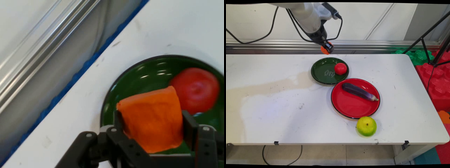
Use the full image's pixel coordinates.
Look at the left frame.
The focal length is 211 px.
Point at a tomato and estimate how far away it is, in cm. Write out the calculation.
Position in the image: (196, 89)
Opposite edges: (187, 68), (207, 110)
Apparent size = √((207 − 187)² + (110 − 68)²) = 47 px
True size ≈ 6.9 cm
Distance from the camera = focal length × true size ÷ apparent size = 211 × 6.9 ÷ 47 = 31.0 cm
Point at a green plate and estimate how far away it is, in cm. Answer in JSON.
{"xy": [122, 91], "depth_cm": 38.0}
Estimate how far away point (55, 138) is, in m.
0.413
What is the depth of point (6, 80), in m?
0.483
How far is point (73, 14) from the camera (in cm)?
48.9
